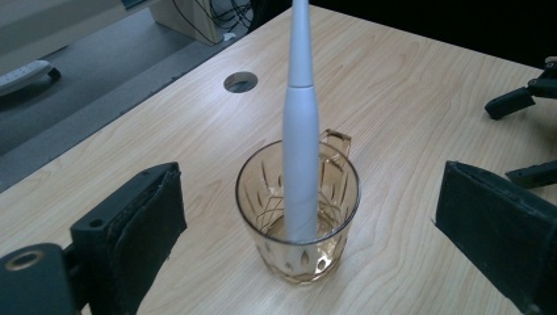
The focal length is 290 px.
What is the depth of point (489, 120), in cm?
32.8
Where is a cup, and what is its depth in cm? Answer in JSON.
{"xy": [302, 261], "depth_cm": 17.8}
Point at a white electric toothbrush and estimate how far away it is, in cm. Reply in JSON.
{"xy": [300, 114], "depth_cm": 16.6}
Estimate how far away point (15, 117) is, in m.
1.363
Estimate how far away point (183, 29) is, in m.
1.693
